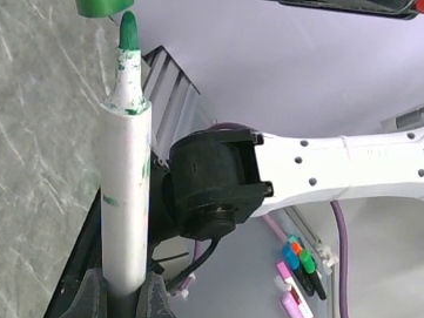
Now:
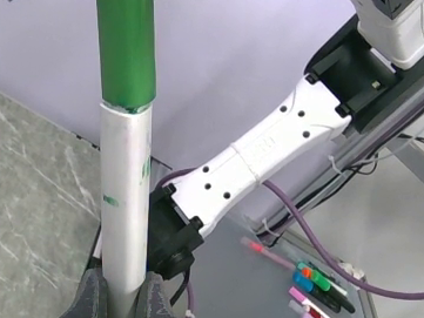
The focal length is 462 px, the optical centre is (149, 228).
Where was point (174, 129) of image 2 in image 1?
[222, 50]
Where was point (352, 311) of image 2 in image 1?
[323, 298]
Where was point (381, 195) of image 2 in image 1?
hidden
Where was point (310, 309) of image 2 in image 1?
[291, 288]
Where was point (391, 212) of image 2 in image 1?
[386, 210]
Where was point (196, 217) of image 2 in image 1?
[269, 183]
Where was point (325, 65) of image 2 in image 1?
moved
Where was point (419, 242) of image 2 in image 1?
[396, 244]
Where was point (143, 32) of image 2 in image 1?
moved
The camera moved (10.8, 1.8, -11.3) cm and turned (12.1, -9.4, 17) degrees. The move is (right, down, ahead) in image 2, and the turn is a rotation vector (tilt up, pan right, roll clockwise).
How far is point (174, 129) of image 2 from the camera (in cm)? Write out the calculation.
Match in image 1: (222, 50)
Lens distortion: small
With the camera's turn undone = (222, 50) rotated by (-12.1, 9.4, -17) degrees = (254, 127)
Disparity in x = 254 − 174 = 80 px
Pixels from centre = 254 − 149 = 105 px
Depth = (focal length × move right − pixels from centre × move ahead) / disparity = (462 × 10.8 − 105 × (-11.3)) / 80 = (4989.6 − (-1186.5)) / 80 = 6176.1 / 80 = 77.2 cm
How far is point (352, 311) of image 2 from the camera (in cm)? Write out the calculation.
Match in image 1: (323, 298)
Lens distortion: small
With the camera's turn undone = (323, 298) rotated by (-12.1, 9.4, -17) degrees = (457, 337)
Disparity in x = 457 − 352 = 105 px
Pixels from centre = 457 − 149 = 308 px
Depth = (focal length × move right − pixels from centre × move ahead) / disparity = (462 × 10.8 − 308 × (-11.3)) / 105 = (4989.6 − (-3480.4)) / 105 = 8470 / 105 = 80.7 cm
